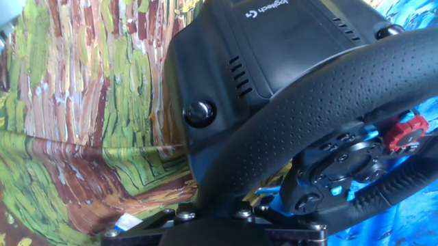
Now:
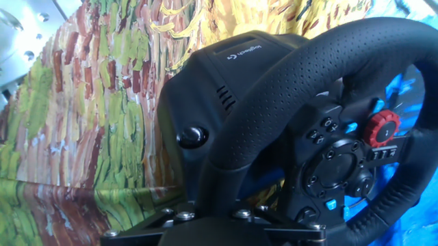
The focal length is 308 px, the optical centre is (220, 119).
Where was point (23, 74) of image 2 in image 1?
[17, 14]
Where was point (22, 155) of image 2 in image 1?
[27, 104]
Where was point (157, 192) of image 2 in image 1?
[165, 151]
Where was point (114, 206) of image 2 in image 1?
[123, 162]
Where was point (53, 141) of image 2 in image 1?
[57, 90]
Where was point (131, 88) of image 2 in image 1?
[136, 34]
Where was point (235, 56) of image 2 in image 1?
[255, 13]
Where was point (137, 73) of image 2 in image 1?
[143, 15]
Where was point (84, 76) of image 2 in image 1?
[84, 19]
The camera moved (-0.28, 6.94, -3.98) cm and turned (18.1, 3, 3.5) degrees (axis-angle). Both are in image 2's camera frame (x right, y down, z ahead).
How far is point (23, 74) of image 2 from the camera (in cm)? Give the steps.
In image 1: (17, 14)
Lens distortion: small
Without the rotation = (17, 14) rotated by (-18.1, -3, -3.5) degrees = (1, 126)
Parallax in y = 126 - 74 = 52 px
Pixels from centre = 126 - 119 = 7 px
Depth = (focal length * move down - pixels from centre * move ahead) / parallax = (308 * 6.94 - 7 * (-3.98)) / 52 = (2137.52 - (-27.86)) / 52 = 2165.38 / 52 = 41.6 cm
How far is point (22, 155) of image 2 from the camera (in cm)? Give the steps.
In image 1: (27, 104)
Lens distortion: small
Without the rotation = (27, 104) rotated by (-18.1, -3, -3.5) degrees = (-3, 218)
Parallax in y = 218 - 155 = 63 px
Pixels from centre = 218 - 119 = 99 px
Depth = (focal length * move down - pixels from centre * move ahead) / parallax = (308 * 6.94 - 99 * (-3.98)) / 63 = (2137.52 - (-394.02)) / 63 = 2531.54 / 63 = 40.2 cm
